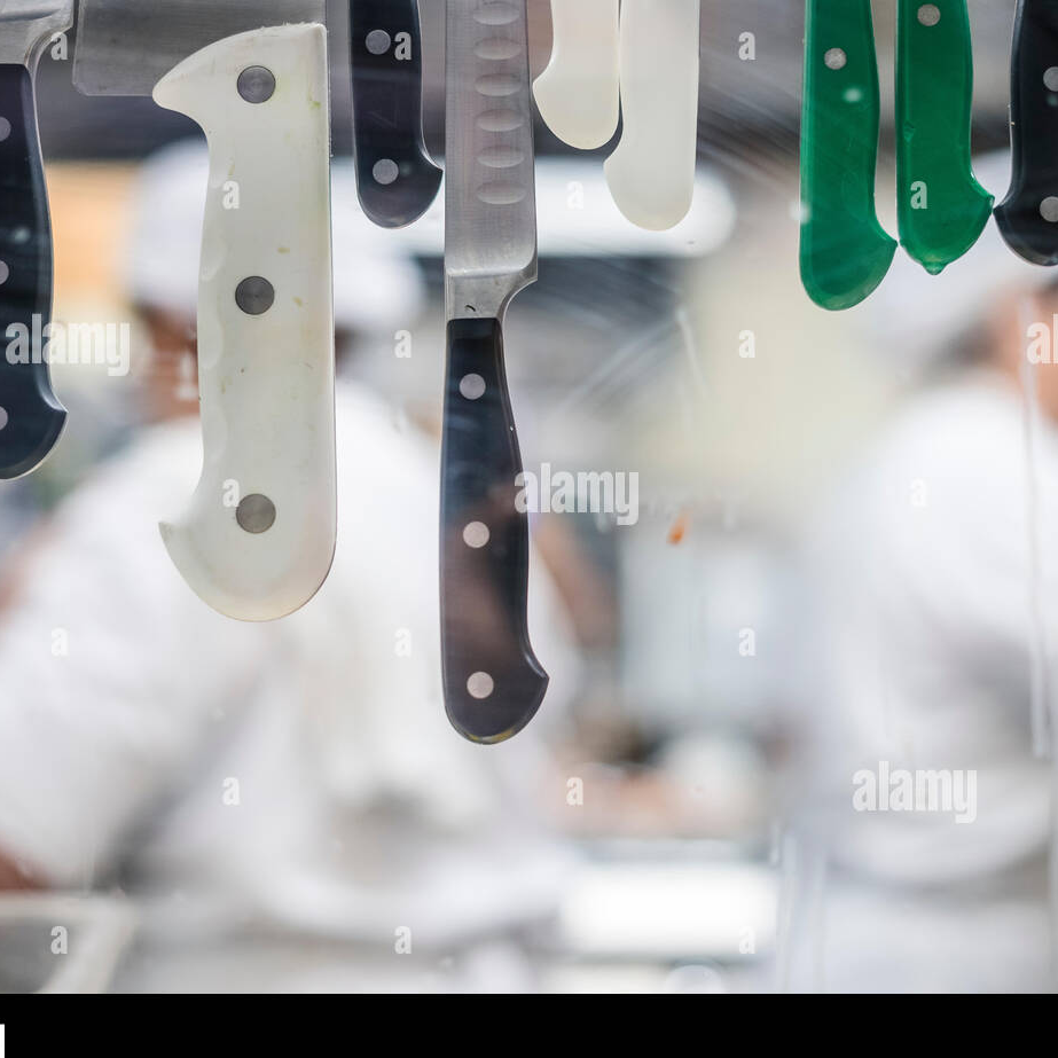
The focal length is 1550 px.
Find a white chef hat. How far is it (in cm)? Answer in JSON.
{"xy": [178, 249], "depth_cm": 135.3}
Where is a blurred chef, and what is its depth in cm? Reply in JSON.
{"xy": [220, 697], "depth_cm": 136.8}
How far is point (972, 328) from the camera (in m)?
1.353
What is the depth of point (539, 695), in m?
1.327
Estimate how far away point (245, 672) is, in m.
1.364
